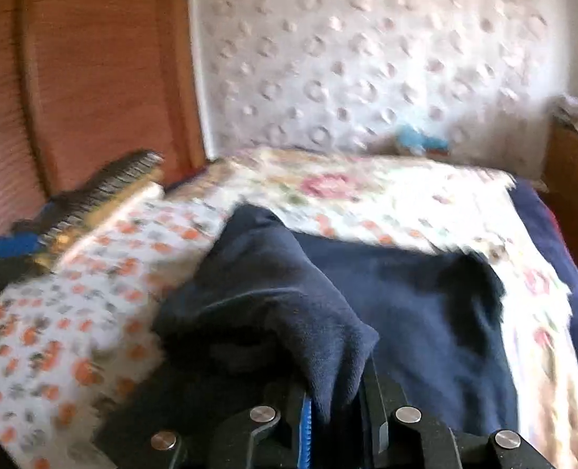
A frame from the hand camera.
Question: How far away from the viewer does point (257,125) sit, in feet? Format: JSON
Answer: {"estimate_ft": 7.3}

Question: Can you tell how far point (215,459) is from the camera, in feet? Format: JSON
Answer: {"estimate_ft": 0.2}

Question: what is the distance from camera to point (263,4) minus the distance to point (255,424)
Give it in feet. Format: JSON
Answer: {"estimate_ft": 5.5}

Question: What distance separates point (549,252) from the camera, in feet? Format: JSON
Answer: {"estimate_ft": 2.5}

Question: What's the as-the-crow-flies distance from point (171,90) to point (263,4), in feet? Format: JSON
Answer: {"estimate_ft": 3.5}

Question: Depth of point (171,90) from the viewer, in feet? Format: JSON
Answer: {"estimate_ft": 4.1}

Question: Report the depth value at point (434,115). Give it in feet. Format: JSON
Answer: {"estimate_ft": 5.9}

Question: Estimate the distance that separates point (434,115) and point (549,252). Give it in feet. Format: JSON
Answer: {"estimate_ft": 4.4}

